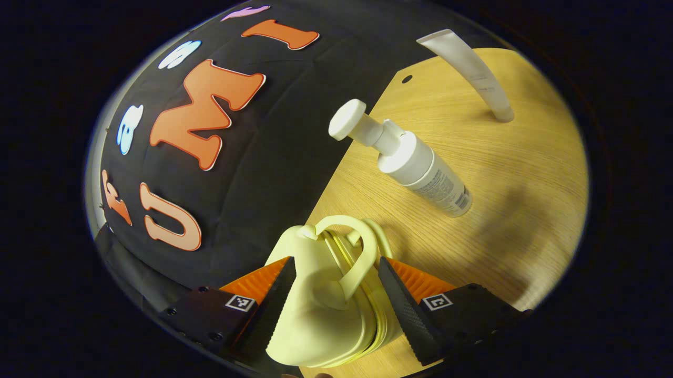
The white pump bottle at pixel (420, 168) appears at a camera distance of 13.9 cm.
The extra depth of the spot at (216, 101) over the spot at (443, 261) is 15.9 cm.
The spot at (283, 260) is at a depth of 12.9 cm.
